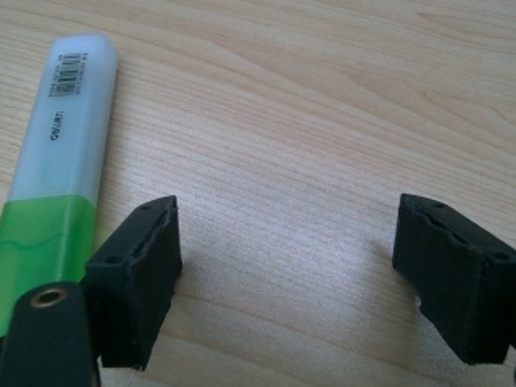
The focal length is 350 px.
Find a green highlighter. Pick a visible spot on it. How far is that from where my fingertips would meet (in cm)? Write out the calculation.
Where the fingertips would meet: pixel (285, 213), depth ≈ 11.2 cm
Green highlighter: pixel (41, 253), depth ≈ 9.3 cm
Ahead = object depth - fingertip depth = 9.3 - 11.2 = -1.9 cm
Right of the fingertips ≈ -6.6 cm
Down from the fingertips ≈ 1.0 cm
Distance = sqrt(ahead^2 + right^2 + down^2) = sqrt((-1.9)^2 + (-6.6)^2 + 1.0^2) = 6.9 cm
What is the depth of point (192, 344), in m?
0.096
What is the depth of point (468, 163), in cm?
12.7
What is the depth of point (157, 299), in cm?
7.5
